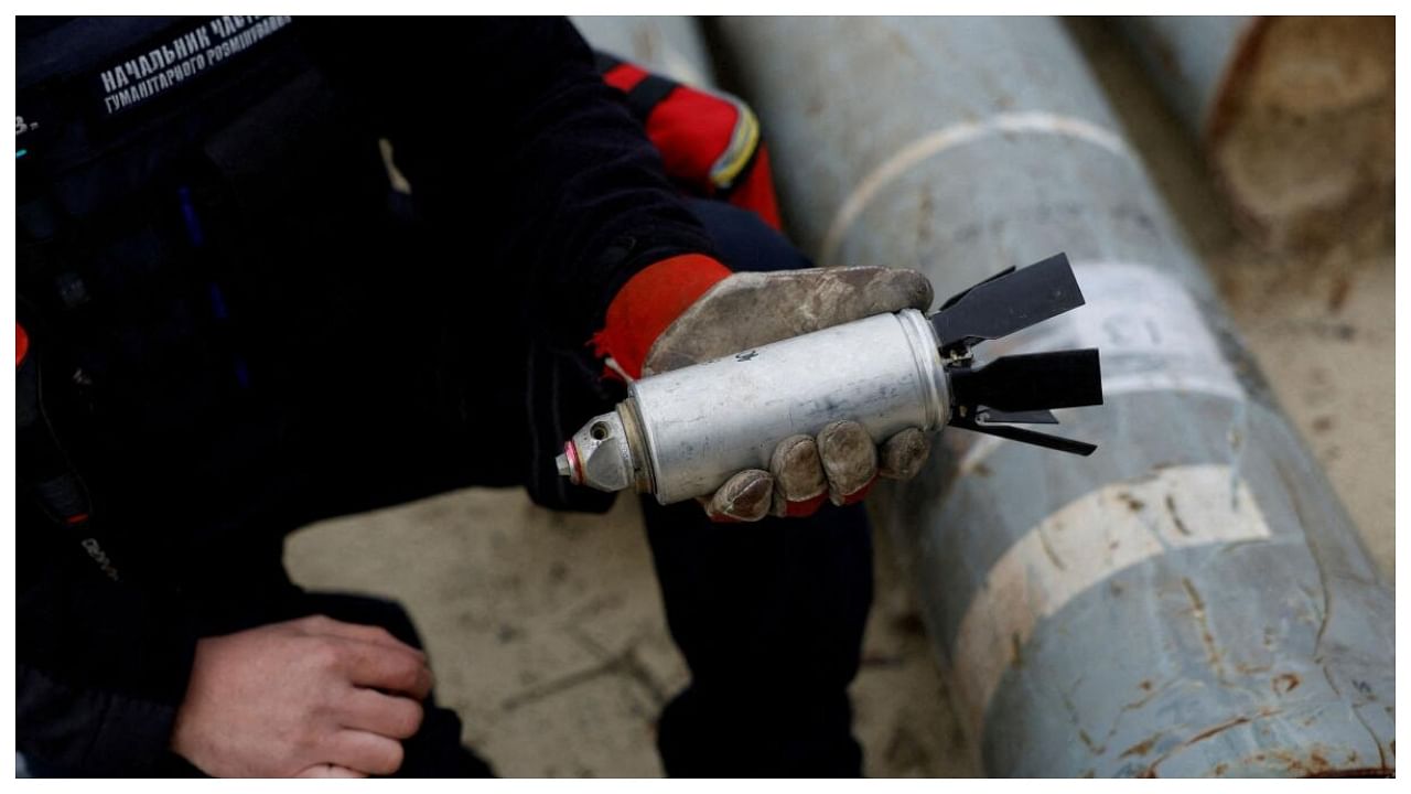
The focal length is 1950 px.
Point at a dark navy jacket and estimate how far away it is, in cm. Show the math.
Pixel: (292, 311)
Edge pixels: (21, 747), (535, 23)
Apparent size = sqrt((535 - 21)**2 + (747 - 23)**2) = 888 px
Real size ~ 47.2 cm
Distance = focal length * real size / apparent size = 1950 * 47.2 / 888 = 103.6 cm
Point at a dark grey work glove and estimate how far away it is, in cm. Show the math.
Pixel: (777, 321)
Edge pixels: (777, 272), (817, 507)
Apparent size = sqrt((817 - 777)**2 + (507 - 272)**2) = 238 px
Real size ~ 11.0 cm
Distance = focal length * real size / apparent size = 1950 * 11.0 / 238 = 90.1 cm
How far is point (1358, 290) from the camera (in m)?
1.54
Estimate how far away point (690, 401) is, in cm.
85.1
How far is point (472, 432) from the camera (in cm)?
111.1
